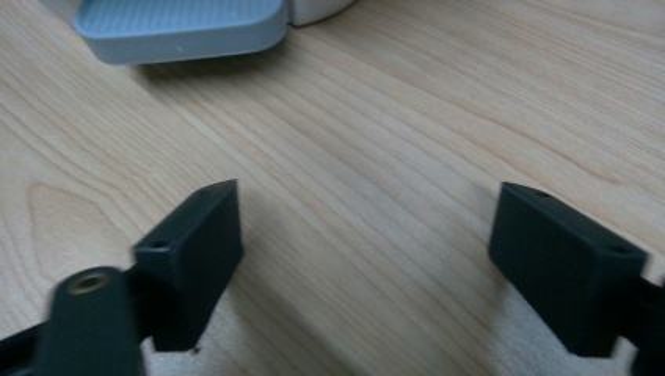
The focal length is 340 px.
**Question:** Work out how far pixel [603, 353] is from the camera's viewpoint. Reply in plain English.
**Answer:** Pixel [603, 353] has a depth from the camera of 61 mm.

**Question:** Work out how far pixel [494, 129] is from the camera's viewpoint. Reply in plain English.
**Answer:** Pixel [494, 129] has a depth from the camera of 121 mm.

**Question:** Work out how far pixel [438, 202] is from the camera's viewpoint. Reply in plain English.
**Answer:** Pixel [438, 202] has a depth from the camera of 107 mm.

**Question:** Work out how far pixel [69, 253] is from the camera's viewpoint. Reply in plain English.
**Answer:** Pixel [69, 253] has a depth from the camera of 100 mm.

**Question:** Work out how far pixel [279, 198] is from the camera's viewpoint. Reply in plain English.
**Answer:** Pixel [279, 198] has a depth from the camera of 109 mm.

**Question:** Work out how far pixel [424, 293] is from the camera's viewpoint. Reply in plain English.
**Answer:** Pixel [424, 293] has a depth from the camera of 94 mm.

